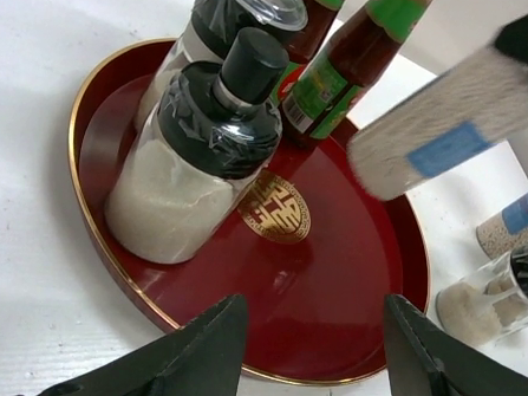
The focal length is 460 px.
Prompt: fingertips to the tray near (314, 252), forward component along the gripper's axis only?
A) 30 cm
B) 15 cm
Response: B)

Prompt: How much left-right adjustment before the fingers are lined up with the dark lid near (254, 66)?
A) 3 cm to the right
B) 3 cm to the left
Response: B)

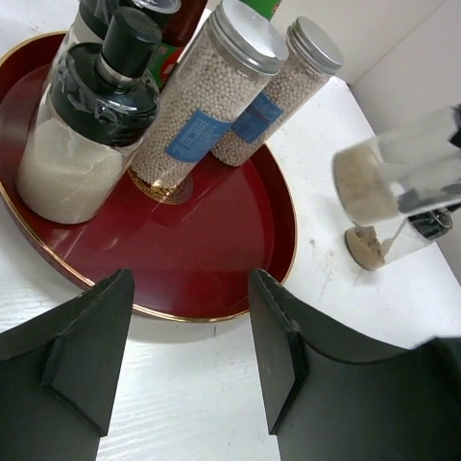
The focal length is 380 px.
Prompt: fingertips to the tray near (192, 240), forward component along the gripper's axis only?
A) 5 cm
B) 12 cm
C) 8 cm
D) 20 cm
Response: B)

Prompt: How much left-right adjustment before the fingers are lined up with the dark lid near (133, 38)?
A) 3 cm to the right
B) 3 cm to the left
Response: B)

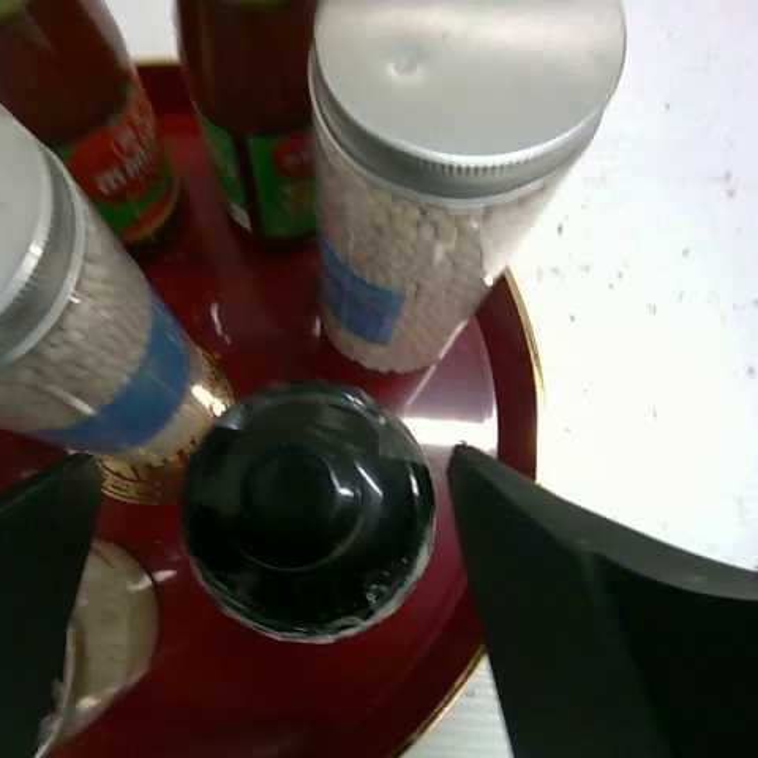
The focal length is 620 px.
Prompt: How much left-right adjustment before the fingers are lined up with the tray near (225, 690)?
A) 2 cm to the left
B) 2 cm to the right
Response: A)

